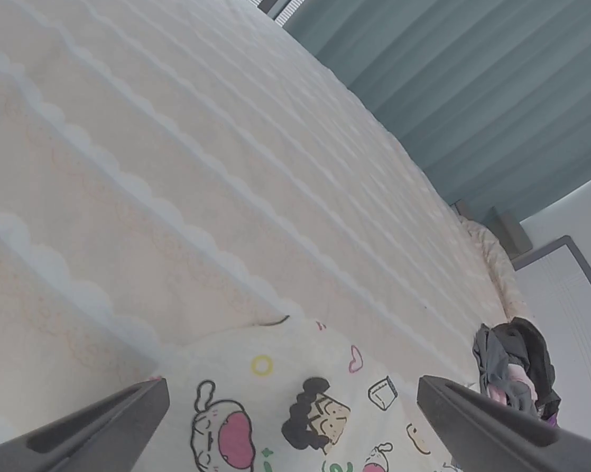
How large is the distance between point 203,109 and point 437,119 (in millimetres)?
1286

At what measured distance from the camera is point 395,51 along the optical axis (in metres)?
1.044

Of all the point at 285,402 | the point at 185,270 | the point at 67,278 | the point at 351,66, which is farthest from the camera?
the point at 351,66

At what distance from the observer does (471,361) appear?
417 millimetres

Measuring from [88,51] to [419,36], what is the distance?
50.34 inches

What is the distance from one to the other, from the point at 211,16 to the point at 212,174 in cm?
45.8

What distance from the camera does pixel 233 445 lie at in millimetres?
113

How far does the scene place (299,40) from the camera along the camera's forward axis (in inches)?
43.59

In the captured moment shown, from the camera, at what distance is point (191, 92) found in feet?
0.870

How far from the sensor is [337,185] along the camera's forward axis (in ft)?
1.251

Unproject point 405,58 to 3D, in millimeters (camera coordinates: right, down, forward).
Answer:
(490, -795, 1051)

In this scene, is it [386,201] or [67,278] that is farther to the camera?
[386,201]

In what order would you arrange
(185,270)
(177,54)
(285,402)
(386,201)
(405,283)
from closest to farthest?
(285,402)
(185,270)
(177,54)
(405,283)
(386,201)

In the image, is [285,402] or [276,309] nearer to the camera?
[285,402]

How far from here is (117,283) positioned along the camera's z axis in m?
0.128

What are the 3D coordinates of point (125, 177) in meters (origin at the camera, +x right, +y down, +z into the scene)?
(-0.113, -0.040, 0.164)

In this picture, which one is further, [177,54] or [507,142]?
[507,142]

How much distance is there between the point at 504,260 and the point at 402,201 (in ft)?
2.629

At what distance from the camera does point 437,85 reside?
3.574 feet

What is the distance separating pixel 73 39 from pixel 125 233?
22.8cm

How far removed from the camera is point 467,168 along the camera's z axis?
51.54 inches

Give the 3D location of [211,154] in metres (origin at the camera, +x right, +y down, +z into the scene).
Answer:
(-0.075, -0.074, 0.236)

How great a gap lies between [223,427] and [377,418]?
5.00 inches
